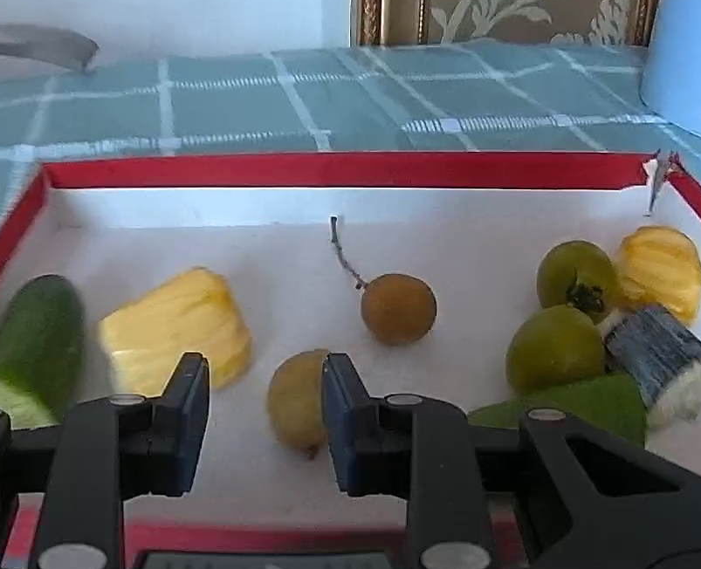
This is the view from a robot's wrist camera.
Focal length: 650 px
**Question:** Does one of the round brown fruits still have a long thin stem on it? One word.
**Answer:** Yes

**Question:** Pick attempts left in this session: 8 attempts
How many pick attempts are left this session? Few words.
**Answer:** 8 attempts

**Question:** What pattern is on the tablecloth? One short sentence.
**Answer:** It has white lines crossing in a check pattern on a teal background.

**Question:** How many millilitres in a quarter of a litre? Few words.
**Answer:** 250 millilitres

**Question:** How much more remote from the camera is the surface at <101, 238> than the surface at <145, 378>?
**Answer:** ~82 mm

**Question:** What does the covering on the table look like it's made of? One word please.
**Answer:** Fabric

